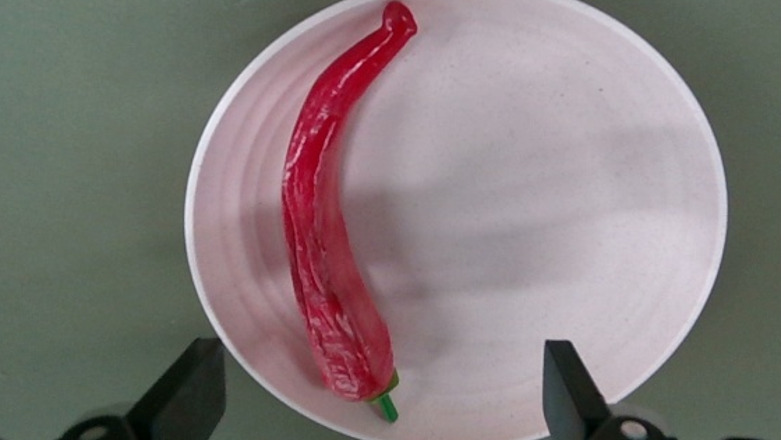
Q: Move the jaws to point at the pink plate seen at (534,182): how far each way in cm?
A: right 5.5 centimeters and up 4.4 centimeters
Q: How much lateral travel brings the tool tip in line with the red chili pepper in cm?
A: left 1.6 centimeters
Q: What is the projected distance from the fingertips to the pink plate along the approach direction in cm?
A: 5.1 centimeters
